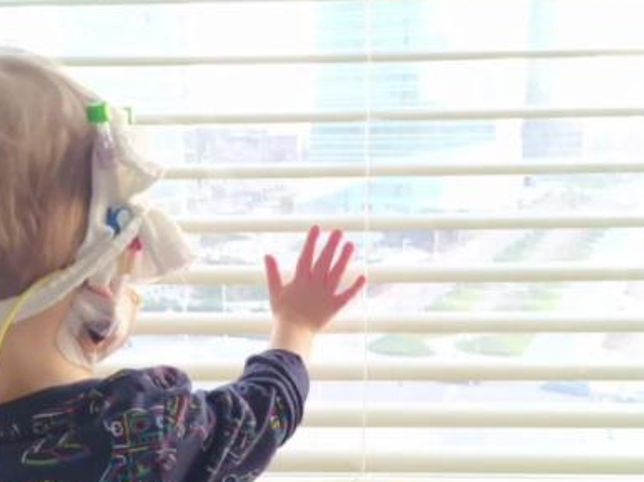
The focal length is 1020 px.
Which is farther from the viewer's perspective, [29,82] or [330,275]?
[330,275]

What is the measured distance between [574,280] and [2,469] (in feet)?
2.01

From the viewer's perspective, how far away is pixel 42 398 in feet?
2.79

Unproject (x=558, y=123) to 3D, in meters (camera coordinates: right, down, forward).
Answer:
(0.25, -0.12, 1.10)

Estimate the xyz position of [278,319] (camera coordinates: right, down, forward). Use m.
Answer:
(-0.05, 0.08, 1.09)

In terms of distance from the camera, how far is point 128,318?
978mm

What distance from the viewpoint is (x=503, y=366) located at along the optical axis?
43.8 inches

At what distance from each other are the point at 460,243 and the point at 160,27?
39 centimetres

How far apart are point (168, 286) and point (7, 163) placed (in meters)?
0.30

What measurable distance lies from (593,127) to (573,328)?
21 centimetres

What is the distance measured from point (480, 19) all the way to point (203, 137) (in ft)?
1.02

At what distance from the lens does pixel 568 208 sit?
1.11 m

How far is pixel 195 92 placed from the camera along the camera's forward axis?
110 cm

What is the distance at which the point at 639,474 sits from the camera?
1.13 m

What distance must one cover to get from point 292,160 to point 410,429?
33 centimetres

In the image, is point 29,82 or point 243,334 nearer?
point 29,82

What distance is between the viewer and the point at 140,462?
2.81 feet

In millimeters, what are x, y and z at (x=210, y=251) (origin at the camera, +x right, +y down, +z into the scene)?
(-121, 12, 1116)

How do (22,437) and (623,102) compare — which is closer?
(22,437)

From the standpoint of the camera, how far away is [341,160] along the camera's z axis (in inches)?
43.4

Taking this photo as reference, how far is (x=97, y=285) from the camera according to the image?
91 cm
